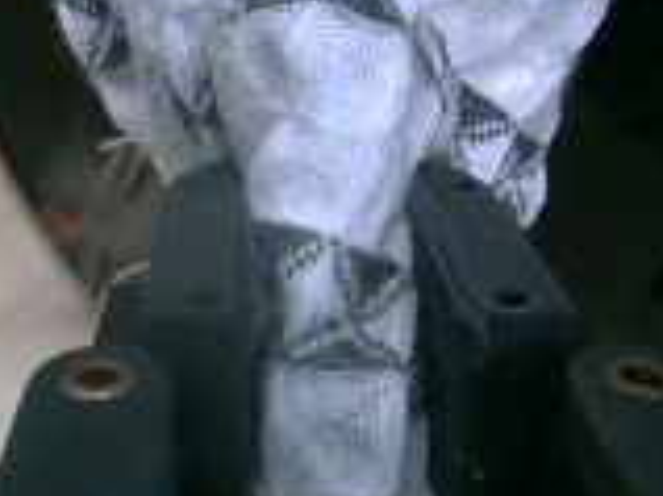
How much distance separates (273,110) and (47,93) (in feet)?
0.445

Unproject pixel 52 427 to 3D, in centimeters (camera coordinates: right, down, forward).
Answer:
(-1.9, 1.2, 6.1)

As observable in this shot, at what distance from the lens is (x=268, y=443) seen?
86mm

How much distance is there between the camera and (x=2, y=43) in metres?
0.190

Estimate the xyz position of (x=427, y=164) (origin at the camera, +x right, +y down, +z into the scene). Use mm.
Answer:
(10, -9, 95)

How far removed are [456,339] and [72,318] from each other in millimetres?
220

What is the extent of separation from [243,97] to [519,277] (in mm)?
29

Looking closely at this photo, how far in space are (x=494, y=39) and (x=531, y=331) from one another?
34 mm

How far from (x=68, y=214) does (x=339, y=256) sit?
0.161m

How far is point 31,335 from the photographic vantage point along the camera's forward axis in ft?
0.899

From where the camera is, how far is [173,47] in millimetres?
84

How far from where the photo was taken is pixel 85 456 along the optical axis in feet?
0.197

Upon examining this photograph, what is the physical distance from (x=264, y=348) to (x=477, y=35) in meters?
0.039

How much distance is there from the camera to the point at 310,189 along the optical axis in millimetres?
79

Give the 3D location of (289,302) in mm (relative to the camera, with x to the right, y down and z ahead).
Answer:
(-4, 5, 84)

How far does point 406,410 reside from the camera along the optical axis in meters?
0.089

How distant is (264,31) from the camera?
0.076m

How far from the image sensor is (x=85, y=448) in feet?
0.199
